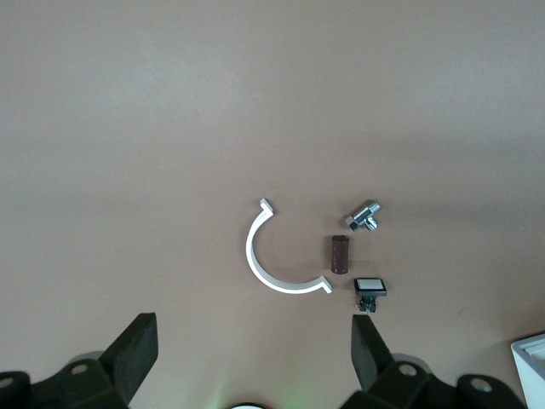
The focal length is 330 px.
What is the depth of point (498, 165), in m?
0.515
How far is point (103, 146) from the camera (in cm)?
54.4
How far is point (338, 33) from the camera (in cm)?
47.5
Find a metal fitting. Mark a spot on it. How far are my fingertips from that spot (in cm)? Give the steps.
Where the fingertips would meet: at (254, 333), depth: about 16.4 cm
Metal fitting: at (364, 217), depth: about 53.1 cm
Ahead = object depth - fingertip depth = 53.1 - 16.4 = 36.7 cm
Right of the fingertips: about 15.3 cm
Down from the fingertips: about -4.7 cm
Distance = sqrt(ahead^2 + right^2 + down^2) = sqrt(36.7^2 + 15.3^2 + (-4.7)^2) = 40.0 cm
